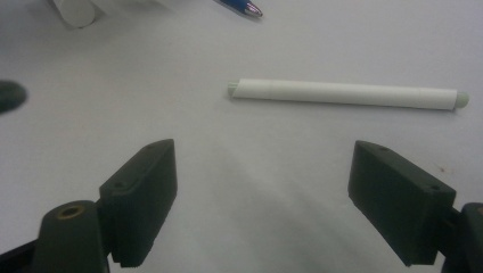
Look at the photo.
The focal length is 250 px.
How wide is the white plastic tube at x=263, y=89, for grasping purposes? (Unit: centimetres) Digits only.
1.1
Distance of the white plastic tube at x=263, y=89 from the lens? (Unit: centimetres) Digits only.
16.1
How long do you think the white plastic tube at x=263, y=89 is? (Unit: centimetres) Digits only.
14.6
